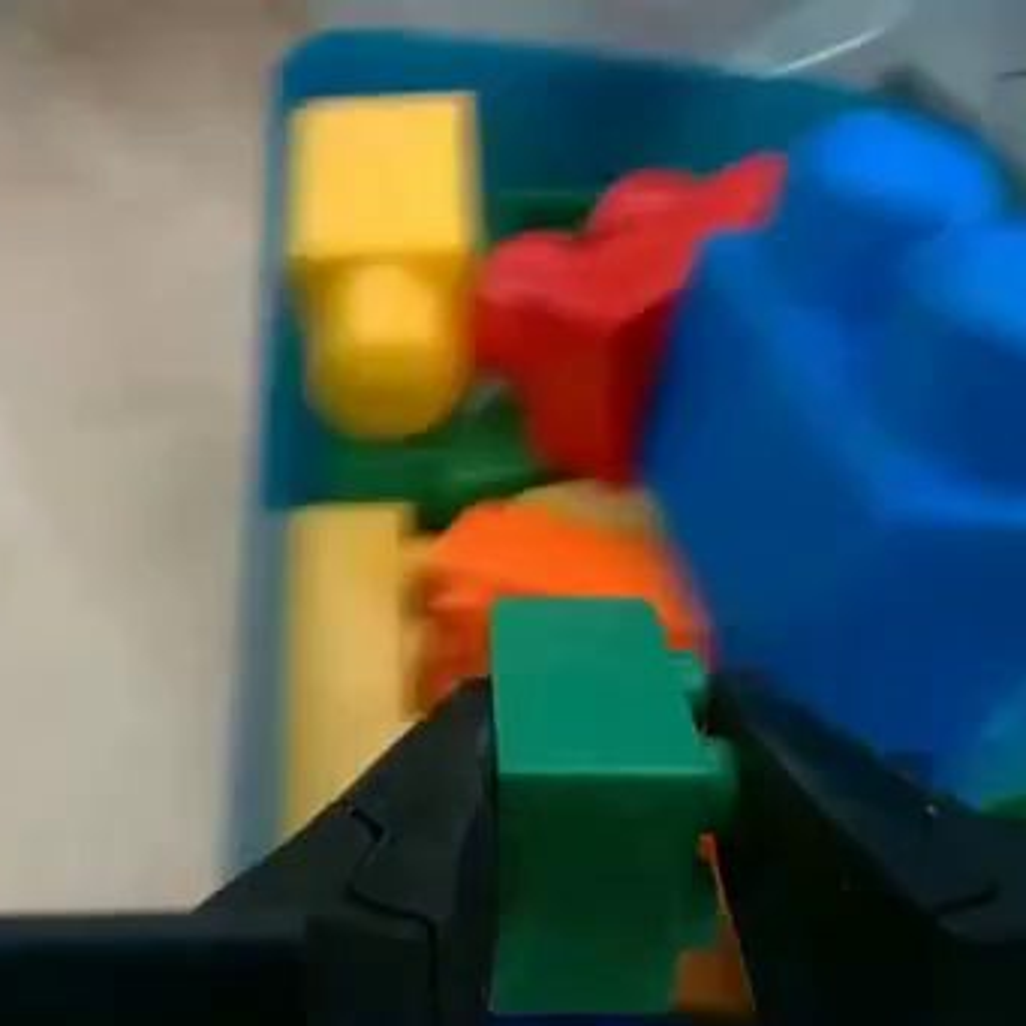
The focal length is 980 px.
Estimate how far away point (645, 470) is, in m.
0.15
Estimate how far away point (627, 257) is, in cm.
15.1
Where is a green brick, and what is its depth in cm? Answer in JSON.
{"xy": [588, 798], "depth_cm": 8.5}
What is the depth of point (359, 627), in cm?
14.4
